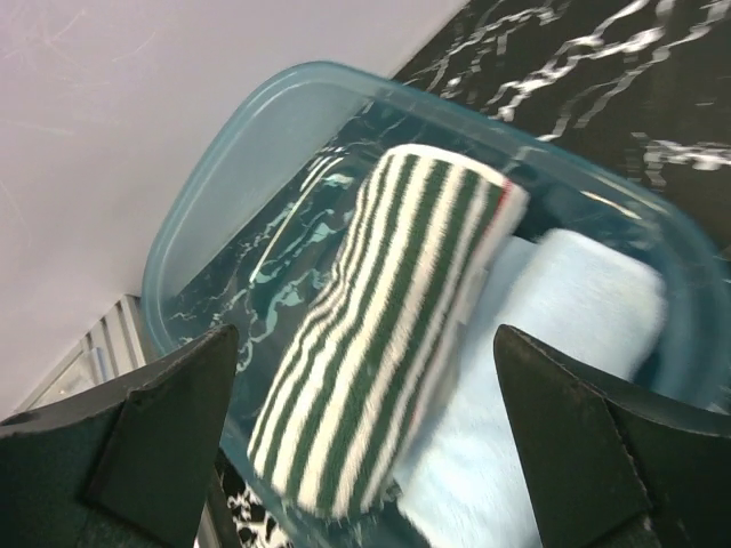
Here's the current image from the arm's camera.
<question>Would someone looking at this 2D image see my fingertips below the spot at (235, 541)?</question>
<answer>No.</answer>
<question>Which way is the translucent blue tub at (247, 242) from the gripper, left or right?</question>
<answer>Left.</answer>
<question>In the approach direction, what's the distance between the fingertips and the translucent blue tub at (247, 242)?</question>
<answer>9 inches.</answer>
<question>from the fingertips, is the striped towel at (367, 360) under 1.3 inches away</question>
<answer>No.</answer>
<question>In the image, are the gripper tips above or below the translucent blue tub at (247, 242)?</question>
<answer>Below.</answer>
